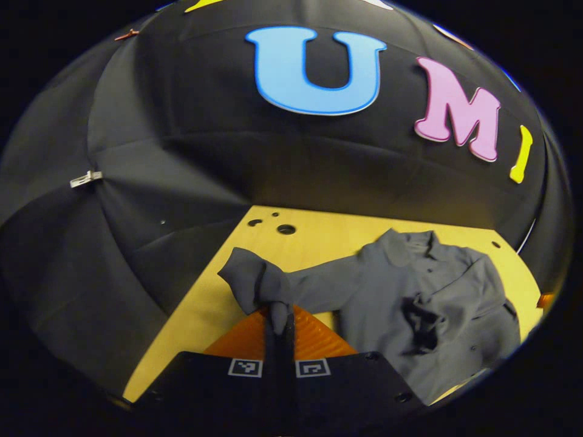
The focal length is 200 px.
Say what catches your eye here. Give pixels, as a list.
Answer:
- sleeve [281,285]

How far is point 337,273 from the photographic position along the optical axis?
1.240 feet

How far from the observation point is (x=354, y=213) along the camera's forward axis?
61.1 cm

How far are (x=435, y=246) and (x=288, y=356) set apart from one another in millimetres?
563

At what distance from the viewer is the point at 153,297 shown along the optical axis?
1.634ft

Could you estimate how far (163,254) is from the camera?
0.53 metres

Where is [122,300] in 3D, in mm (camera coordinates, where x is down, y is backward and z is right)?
(287, -377, -517)

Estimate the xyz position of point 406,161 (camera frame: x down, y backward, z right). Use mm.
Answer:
(-180, -448, 319)

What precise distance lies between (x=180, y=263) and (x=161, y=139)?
46.0 cm

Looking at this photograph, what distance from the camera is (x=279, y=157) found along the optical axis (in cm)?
49.2

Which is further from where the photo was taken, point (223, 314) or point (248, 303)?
point (223, 314)

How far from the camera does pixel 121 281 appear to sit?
39.6 centimetres

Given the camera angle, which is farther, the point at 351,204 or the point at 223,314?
the point at 351,204

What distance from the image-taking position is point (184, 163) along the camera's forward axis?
490mm

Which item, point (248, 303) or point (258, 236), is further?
point (258, 236)

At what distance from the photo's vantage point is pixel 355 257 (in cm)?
43.8

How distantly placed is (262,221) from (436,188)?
0.56 metres

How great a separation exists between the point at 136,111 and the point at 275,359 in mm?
676
